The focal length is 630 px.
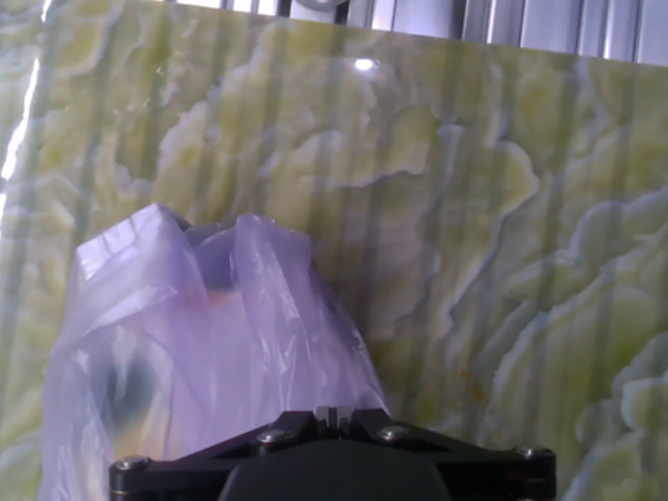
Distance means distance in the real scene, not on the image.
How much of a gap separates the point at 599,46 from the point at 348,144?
18.4 cm

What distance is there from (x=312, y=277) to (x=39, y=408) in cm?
22.0

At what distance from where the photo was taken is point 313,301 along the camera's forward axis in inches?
13.65

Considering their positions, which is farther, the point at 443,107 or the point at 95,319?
the point at 443,107

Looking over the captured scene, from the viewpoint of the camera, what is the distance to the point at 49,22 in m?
0.44

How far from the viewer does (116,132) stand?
440mm

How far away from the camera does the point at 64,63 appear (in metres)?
0.44

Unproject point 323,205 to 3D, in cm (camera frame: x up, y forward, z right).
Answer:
(3.1, 43.2, -0.7)

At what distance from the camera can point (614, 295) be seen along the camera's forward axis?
1.382ft

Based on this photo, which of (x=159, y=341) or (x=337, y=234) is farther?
(x=337, y=234)

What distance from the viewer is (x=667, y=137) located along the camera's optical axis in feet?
1.39

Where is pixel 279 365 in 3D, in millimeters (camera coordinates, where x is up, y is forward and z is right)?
(-56, 308, -27)

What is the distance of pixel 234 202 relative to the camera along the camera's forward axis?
43.5 centimetres

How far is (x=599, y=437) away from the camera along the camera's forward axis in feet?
1.37

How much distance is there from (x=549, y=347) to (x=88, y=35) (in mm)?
383

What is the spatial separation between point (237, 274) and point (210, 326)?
3.3cm

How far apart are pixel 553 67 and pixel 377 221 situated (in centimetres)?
16.0

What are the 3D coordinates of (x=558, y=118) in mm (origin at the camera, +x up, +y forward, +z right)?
(90, 427, 153)

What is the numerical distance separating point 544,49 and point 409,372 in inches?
9.43

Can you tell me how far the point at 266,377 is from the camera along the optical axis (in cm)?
31.8

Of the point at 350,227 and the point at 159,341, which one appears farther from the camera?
the point at 350,227
